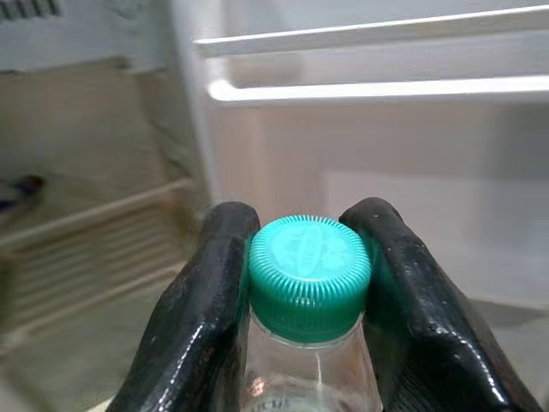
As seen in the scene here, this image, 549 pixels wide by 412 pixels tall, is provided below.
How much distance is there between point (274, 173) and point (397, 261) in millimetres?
352

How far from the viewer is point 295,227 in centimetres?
8.7

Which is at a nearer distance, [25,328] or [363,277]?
[363,277]

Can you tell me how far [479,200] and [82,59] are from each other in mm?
507

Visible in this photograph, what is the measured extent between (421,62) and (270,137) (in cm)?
17.7

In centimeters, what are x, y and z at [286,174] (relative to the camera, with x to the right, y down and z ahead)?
(1.4, -3.5, 41.6)

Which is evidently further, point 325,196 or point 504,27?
point 325,196

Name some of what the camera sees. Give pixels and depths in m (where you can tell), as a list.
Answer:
- green cap (310, 272): 0.073 m
- clear bottle (304, 360)

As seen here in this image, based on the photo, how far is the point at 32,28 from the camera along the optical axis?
413 mm

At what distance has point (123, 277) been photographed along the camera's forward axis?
621 millimetres

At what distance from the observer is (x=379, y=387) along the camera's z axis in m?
0.07

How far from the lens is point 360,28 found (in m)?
0.26

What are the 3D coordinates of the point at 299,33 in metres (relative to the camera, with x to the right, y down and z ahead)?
(0.021, -0.142, 0.283)

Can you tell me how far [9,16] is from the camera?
40.1 cm

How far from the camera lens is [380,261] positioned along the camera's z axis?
0.07m

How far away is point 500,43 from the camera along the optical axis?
23.9 cm

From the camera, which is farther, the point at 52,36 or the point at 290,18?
the point at 52,36

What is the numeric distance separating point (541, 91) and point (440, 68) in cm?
6.8
